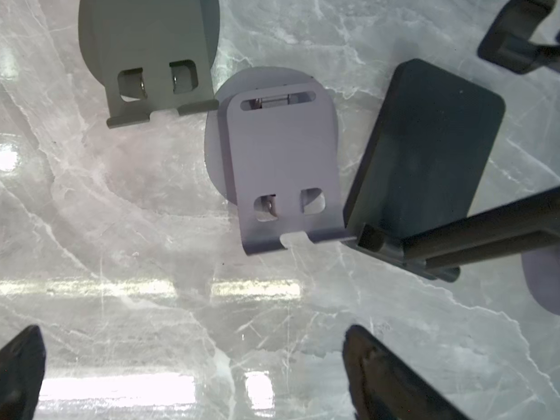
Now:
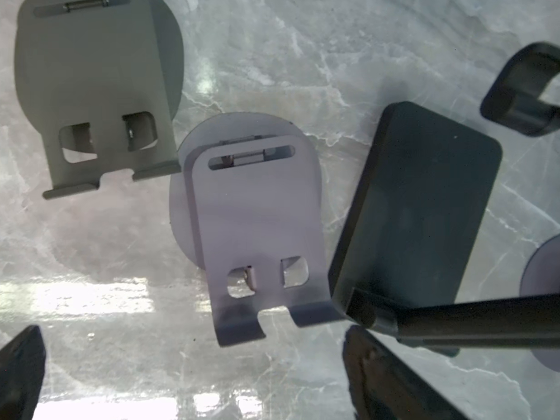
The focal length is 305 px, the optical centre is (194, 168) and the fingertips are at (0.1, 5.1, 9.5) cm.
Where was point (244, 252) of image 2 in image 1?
[269, 182]
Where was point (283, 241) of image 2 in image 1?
[303, 174]
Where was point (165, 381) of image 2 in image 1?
[197, 298]
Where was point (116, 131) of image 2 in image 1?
[164, 75]
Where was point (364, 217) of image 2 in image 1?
[375, 161]
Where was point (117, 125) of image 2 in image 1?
[165, 70]
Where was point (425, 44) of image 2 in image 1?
[435, 9]
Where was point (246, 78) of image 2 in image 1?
[273, 37]
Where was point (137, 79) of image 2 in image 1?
[182, 32]
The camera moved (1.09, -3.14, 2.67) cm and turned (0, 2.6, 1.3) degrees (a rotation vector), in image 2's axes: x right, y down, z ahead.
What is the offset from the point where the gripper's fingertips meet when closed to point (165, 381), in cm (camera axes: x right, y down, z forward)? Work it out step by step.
Same point in image 1: (197, 298)
Lens distortion: small
With the camera's turn undone = (197, 298) rotated by (0, -2.6, -1.3) degrees = (186, 298)
Shift in y = 298 - 381 = -83 px
Pixels from centre = 298 - 168 = 130 px
Depth = (focal length * move down - pixels from centre * move ahead) / shift = (305 * (-3.14) - 130 * 2.67) / (-83) = (-957.7 - 347.1) / (-83) = -1304.8 / (-83) = 15.7 cm
Right of the camera ≈ -1.5 cm
Down from the camera ≈ 10.2 cm
From the fingertips = (right, down, depth) - fingertips = (-1.5, 10.2, 15.7) - (0.1, 5.1, 9.5) = (-1.6, 5.1, 6.2) cm
Would the fingertips close on that exact spot? no
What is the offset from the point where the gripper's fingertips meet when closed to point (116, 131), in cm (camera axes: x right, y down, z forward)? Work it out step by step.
Same point in image 1: (164, 75)
Lens distortion: small, but non-square pixels can throw off triangulation
Estimated depth ≈ 14.2 cm
Right of the camera = (x - centre x) * depth / focal length = (116 - 194) * 14.2 / 305 = -3.6 cm
Down from the camera = (y - centre y) * depth / focal length = (131 - 168) * 14.2 / 305 = -1.7 cm
From the fingertips = (right, down, depth) - fingertips = (-3.6, -1.7, 14.2) - (0.1, 5.1, 9.5) = (-3.7, -6.8, 4.7) cm
Would the fingertips close on that exact spot? no
